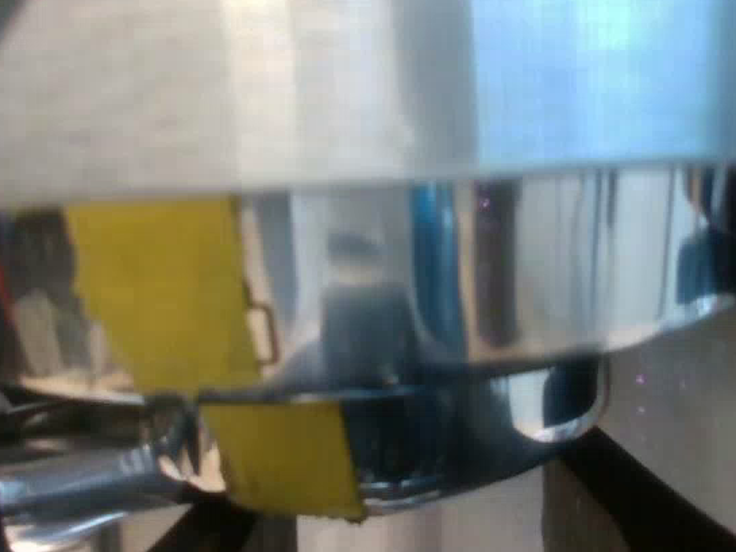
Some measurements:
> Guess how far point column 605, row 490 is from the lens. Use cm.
9.4 cm.
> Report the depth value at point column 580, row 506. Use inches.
3.9 in.
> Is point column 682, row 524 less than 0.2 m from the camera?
Yep.
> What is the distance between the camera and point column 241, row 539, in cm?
9.3 cm.
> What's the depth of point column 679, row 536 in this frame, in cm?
8.2 cm.
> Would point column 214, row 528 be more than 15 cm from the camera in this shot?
Nope.
